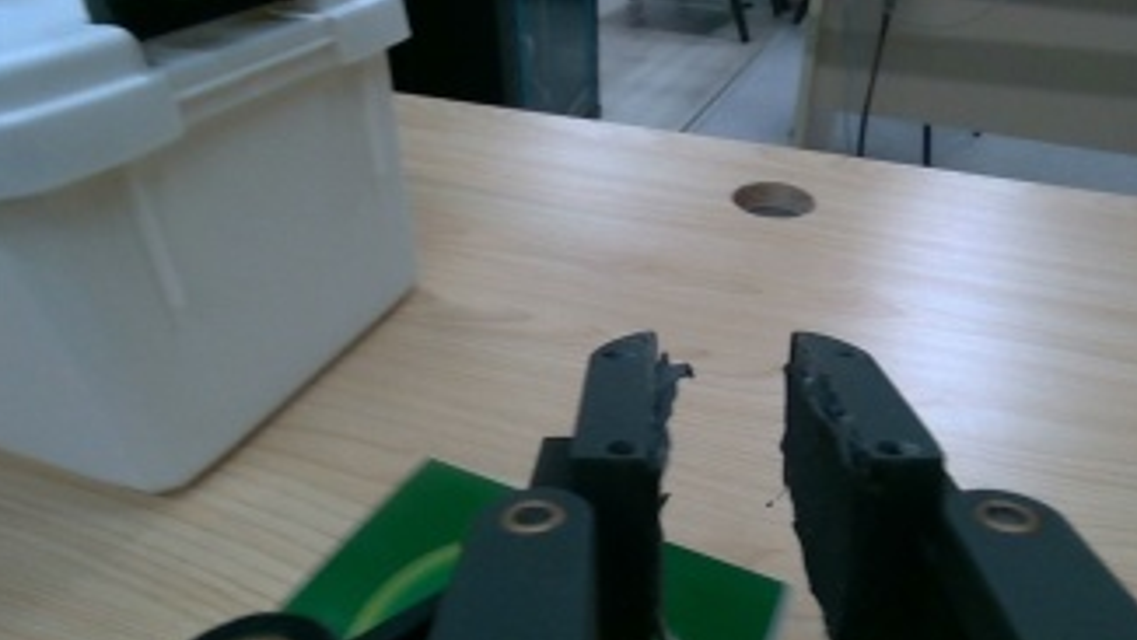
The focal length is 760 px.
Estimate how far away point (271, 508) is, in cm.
25.5
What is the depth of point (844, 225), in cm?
42.9
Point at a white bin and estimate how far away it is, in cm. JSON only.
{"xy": [166, 218], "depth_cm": 21.7}
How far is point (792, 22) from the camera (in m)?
3.33
